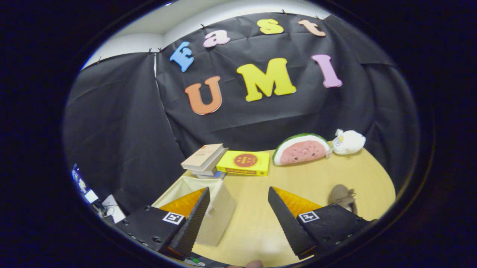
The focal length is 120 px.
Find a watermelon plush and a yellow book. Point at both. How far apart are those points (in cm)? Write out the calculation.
Watermelon plush: pixel (305, 147), depth ≈ 51.3 cm
Yellow book: pixel (247, 163), depth ≈ 59.8 cm
Gap across the image ≈ 29.1 cm
Depth gap = 59.8 − 51.3 = 8.5 cm
Total distance = √(gap across the image² + depth gap²) = √(29.1² + 8.5²) = 30.3 cm
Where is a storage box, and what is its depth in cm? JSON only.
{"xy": [221, 209], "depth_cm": 28.5}
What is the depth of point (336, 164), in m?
0.435
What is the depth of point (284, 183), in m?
0.448
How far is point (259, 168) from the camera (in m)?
0.543
